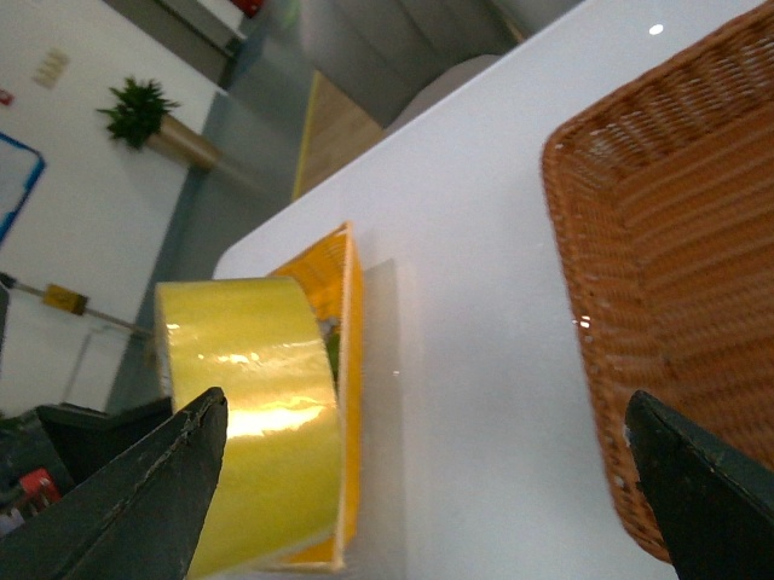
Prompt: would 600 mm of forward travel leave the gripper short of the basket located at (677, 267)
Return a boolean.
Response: false

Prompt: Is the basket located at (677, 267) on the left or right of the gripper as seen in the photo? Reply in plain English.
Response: Measured against the claw, the basket located at (677, 267) lies right.

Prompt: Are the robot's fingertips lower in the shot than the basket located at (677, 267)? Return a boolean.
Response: True.

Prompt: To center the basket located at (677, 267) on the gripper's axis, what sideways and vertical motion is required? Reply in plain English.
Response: In gripper coordinates, pointing the fingers straight at the basket located at (677, 267) calls for a shift of 206 mm to the right and 89 mm down.

